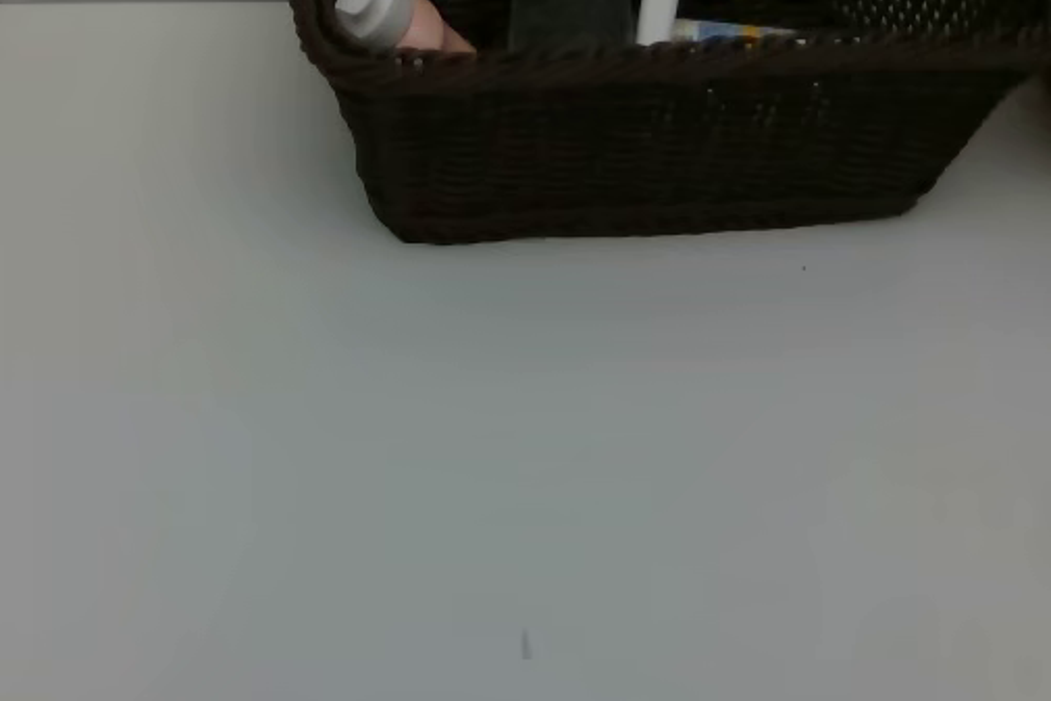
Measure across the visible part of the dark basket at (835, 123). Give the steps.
Physical size ≈ 22.6 cm
Edge pixels: (346, 118), (983, 118)
Apparent size = 983 − 346 = 637 px
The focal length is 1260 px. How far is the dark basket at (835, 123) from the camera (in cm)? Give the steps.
Depth = focal length × physical size / apparent size = 1260 × 22.6 / 637 = 44.7 cm
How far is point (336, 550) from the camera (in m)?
0.448
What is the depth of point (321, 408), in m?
0.487
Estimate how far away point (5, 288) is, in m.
0.524
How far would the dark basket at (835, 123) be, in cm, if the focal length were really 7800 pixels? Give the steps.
Depth = focal length × physical size / apparent size = 7800 × 22.6 / 637 = 276.7 cm
